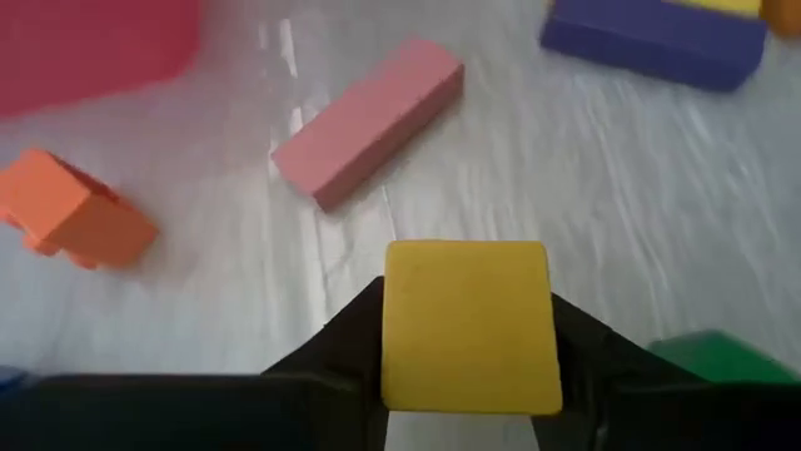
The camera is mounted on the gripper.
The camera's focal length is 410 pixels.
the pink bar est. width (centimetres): 3.0
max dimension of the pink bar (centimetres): 7.5
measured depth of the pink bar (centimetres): 14.3
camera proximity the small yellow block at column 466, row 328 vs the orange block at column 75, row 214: small yellow block
